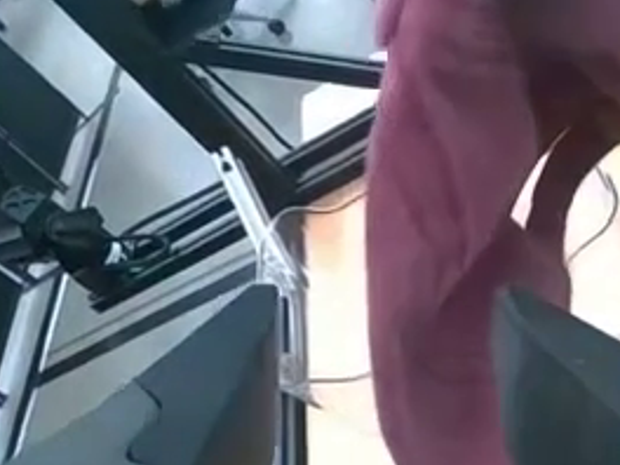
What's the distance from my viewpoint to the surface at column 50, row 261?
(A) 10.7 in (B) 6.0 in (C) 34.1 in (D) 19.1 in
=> C
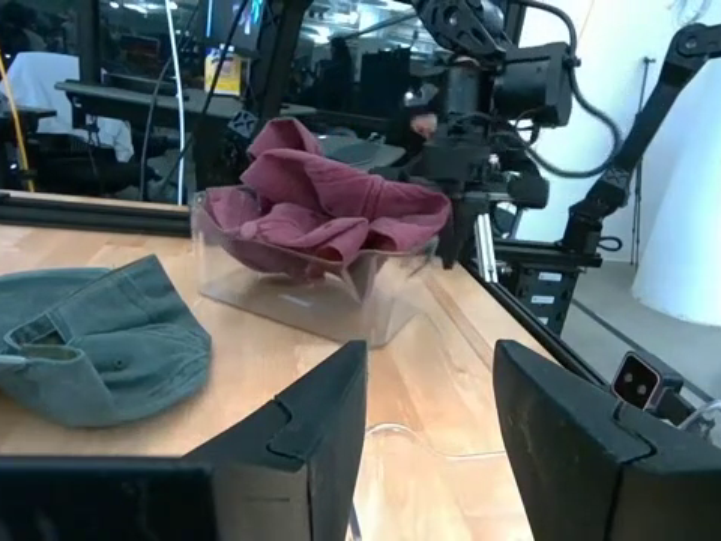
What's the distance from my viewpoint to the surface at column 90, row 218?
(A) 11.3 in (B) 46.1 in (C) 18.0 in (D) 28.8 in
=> D
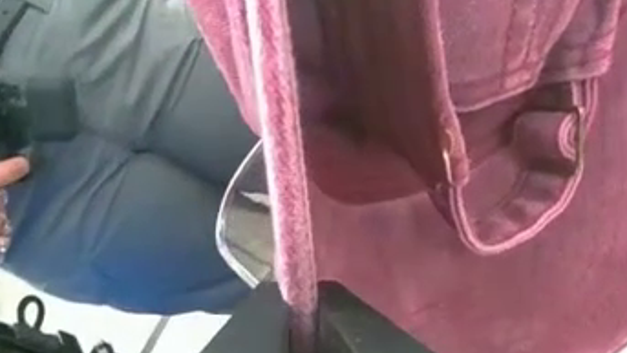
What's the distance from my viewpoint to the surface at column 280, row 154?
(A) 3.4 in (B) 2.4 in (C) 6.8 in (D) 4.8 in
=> A
